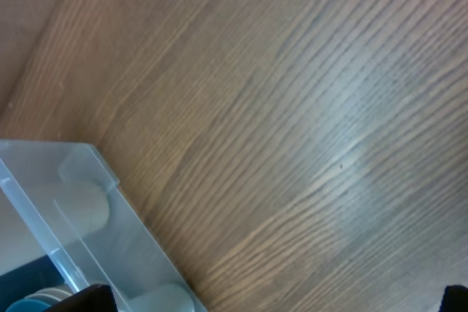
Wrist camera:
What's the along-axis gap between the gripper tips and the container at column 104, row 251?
Around 0.222 m.
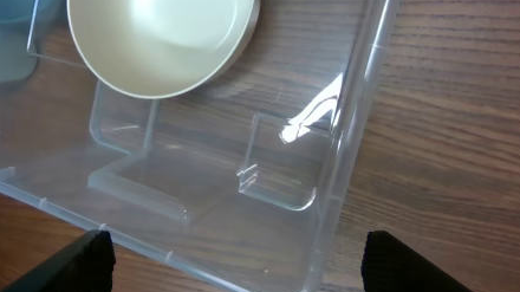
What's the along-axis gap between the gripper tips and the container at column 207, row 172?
Around 0.239 m.
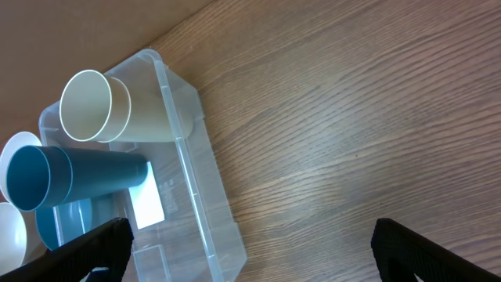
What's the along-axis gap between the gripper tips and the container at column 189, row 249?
Around 0.278 m.
